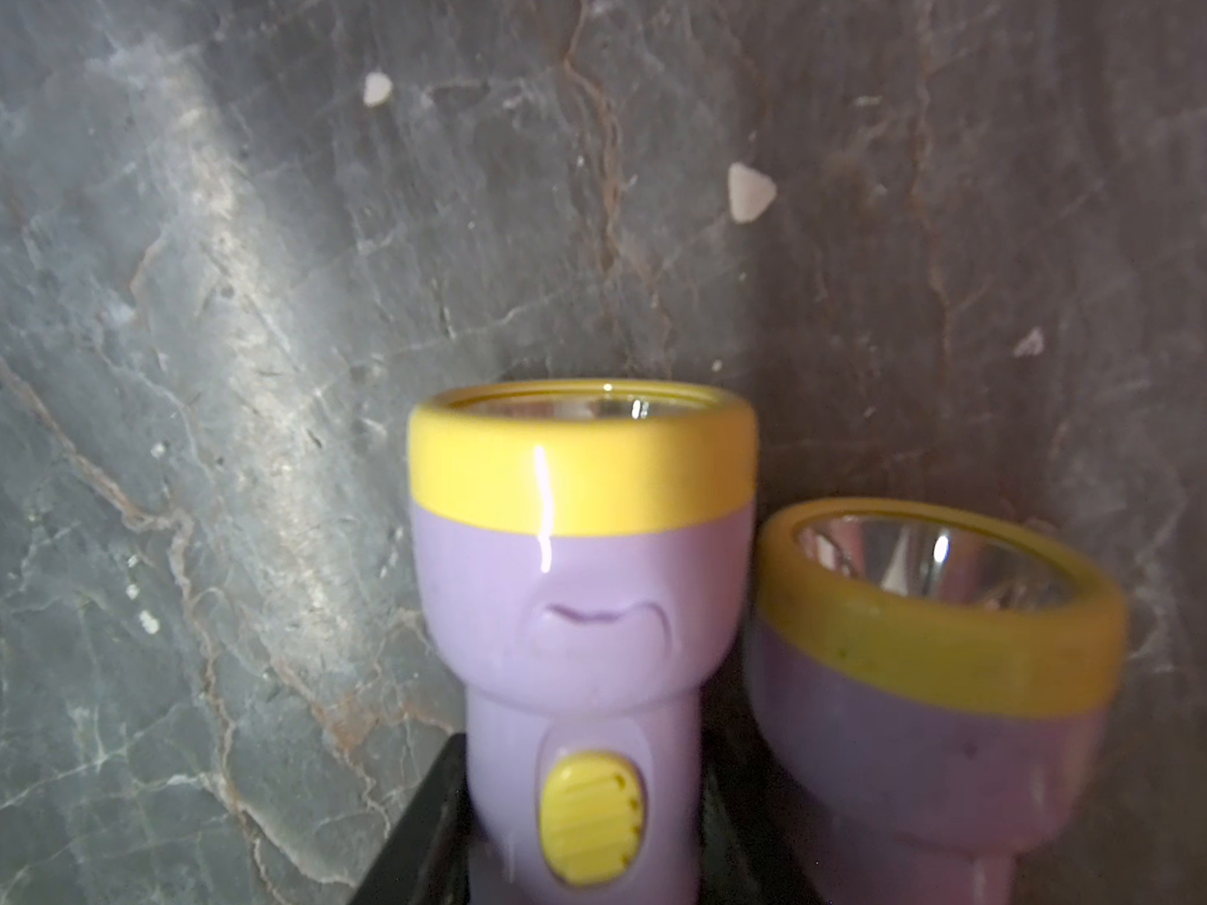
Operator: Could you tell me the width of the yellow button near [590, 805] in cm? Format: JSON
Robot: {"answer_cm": 1.3}
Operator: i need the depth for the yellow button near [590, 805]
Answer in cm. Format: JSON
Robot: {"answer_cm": 6.8}
